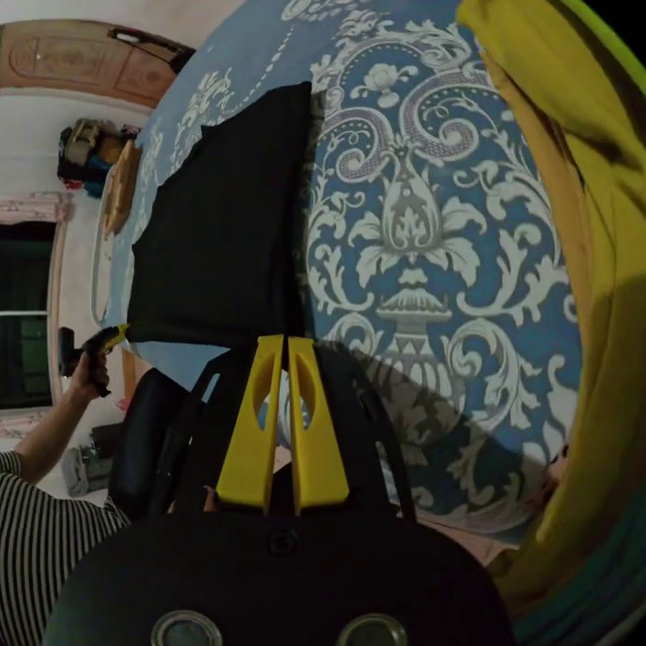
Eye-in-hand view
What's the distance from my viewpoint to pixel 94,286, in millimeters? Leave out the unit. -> 920
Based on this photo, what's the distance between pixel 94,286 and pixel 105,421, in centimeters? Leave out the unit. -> 255.2
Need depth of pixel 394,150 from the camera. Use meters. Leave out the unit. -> 0.162
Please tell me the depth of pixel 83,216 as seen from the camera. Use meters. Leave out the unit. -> 2.113
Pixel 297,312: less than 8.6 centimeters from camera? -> No
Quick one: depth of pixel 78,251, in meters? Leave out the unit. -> 2.114
